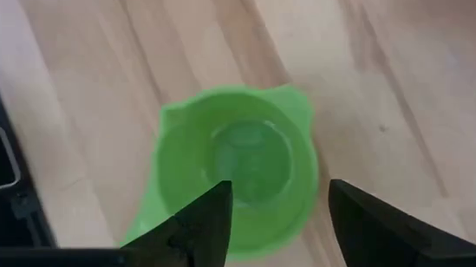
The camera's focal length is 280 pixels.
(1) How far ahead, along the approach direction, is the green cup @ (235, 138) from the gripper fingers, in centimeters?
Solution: The green cup @ (235, 138) is 4.3 cm ahead.
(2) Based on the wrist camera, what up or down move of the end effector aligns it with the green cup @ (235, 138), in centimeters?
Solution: Looks like 0.7 cm up.
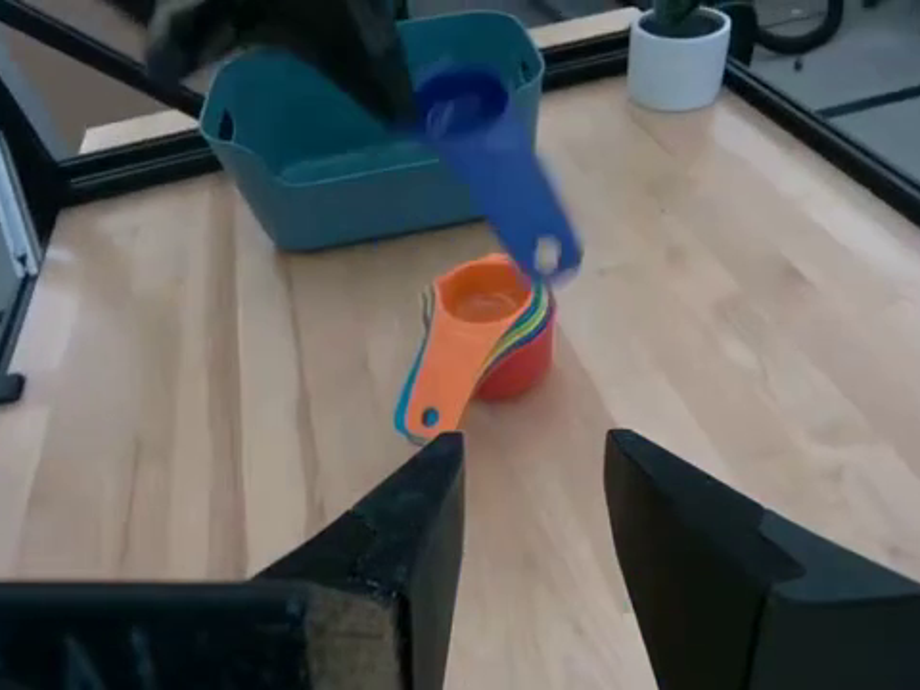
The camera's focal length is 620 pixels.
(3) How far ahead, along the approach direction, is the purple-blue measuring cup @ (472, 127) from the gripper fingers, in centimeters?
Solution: The purple-blue measuring cup @ (472, 127) is 19.8 cm ahead.
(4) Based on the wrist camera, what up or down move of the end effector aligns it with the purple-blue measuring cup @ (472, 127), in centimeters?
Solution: Looks like 5.2 cm up.
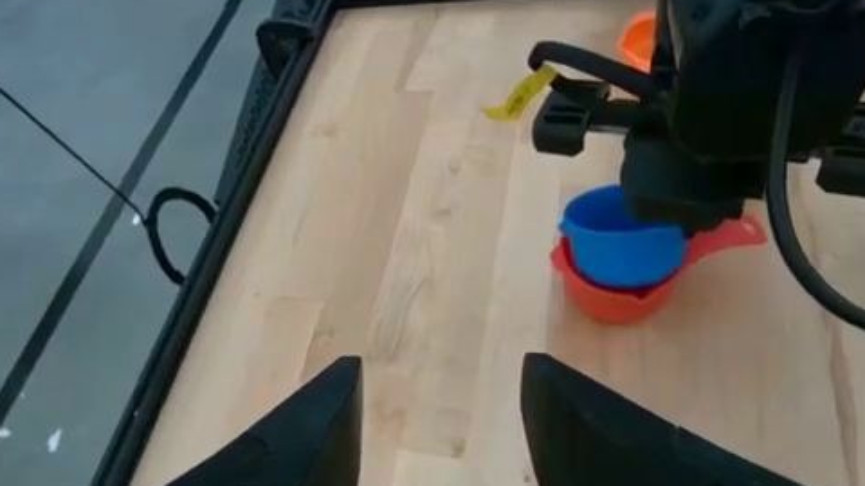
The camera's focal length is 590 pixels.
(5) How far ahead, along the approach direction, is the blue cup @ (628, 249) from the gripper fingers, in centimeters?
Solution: The blue cup @ (628, 249) is 26.0 cm ahead.
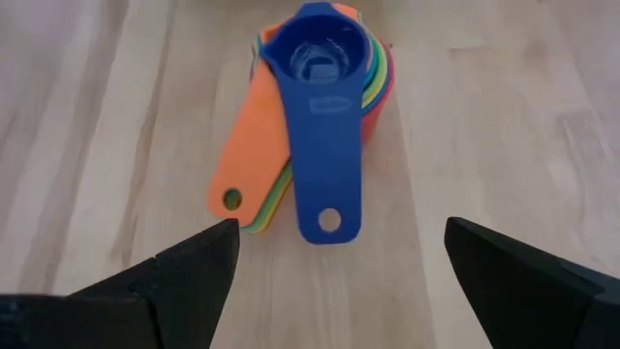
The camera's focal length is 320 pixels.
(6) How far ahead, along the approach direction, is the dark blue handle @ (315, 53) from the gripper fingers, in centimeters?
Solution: The dark blue handle @ (315, 53) is 9.7 cm ahead.
